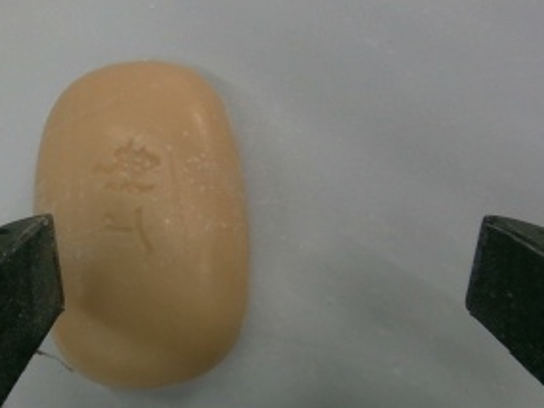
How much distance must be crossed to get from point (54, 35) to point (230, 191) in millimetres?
88

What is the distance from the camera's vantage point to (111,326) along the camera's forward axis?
0.10m

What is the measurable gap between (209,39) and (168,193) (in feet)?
0.21

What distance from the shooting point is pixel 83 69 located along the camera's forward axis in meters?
0.13

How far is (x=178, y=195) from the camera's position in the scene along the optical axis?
10.0 cm

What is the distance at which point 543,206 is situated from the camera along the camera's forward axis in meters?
0.13

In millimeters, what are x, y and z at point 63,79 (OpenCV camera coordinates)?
(-69, -42, 131)

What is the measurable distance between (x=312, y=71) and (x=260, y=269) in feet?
0.21

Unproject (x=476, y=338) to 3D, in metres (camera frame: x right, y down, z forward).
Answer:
(0.056, 0.037, 0.121)

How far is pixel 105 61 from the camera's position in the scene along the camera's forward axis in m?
0.13

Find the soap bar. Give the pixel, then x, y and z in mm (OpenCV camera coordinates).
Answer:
[146,222], at (-30, 4, 98)

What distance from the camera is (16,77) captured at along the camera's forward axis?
131 millimetres

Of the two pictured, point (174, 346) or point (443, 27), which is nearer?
point (174, 346)

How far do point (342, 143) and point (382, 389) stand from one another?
0.234ft

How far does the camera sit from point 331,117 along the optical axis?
0.430ft

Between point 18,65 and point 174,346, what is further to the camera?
point 18,65

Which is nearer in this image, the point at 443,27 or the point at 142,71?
the point at 142,71

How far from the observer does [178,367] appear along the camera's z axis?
0.10 metres
